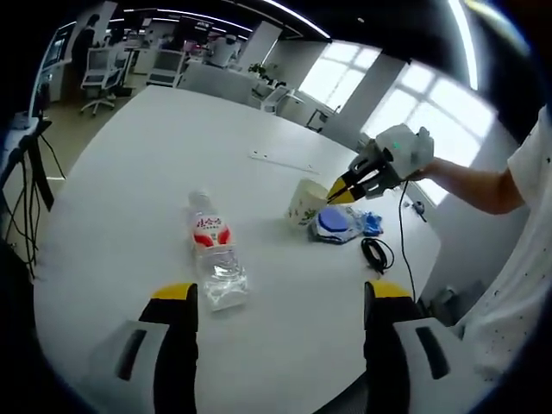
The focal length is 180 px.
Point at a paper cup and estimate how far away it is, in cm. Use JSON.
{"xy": [309, 197], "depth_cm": 30.7}
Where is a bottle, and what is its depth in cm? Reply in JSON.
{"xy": [221, 273], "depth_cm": 19.3}
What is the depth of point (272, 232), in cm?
33.5
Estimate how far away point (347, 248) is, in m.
0.413
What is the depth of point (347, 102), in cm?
284.6
